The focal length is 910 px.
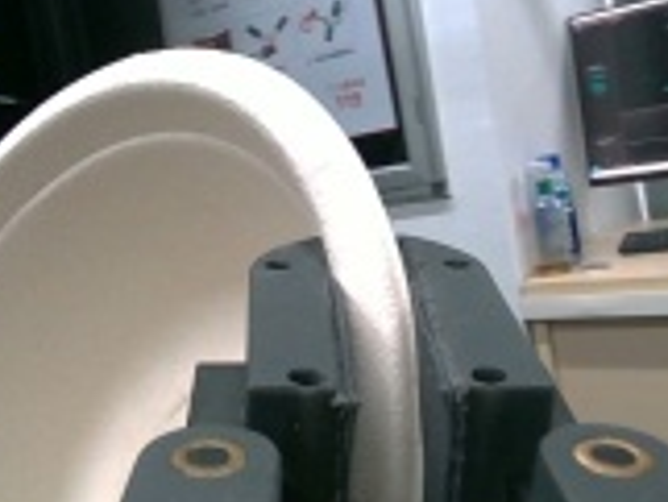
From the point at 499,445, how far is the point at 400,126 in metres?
1.56

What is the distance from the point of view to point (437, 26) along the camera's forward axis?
5.115ft

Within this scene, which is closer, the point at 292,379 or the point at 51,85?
the point at 292,379

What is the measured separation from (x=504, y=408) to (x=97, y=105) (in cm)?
13.0

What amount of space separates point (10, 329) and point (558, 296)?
1411mm

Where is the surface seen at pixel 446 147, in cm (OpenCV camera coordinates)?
(19.4, -18.1, 159.7)

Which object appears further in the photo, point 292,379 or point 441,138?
point 441,138

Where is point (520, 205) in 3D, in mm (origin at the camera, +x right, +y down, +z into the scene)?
(323, -79, 1594)

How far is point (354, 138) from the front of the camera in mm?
1668

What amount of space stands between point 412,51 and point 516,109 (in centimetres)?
21.4

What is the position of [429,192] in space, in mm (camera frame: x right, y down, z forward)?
(166, -103, 1613)

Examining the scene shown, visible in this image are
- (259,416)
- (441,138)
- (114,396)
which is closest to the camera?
(259,416)

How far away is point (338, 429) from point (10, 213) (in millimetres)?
144

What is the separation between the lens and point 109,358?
200 mm

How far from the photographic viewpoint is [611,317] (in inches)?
59.65

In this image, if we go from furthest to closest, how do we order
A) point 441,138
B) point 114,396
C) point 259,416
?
point 441,138 → point 114,396 → point 259,416

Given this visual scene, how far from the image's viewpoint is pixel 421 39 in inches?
61.45

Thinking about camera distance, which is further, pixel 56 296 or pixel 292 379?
pixel 56 296

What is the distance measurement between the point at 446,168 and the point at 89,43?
688 millimetres

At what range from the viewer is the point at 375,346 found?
9.3 cm

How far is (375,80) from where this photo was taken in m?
1.62

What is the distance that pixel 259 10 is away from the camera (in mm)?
1712

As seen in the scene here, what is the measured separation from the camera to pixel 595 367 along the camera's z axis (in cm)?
155.1
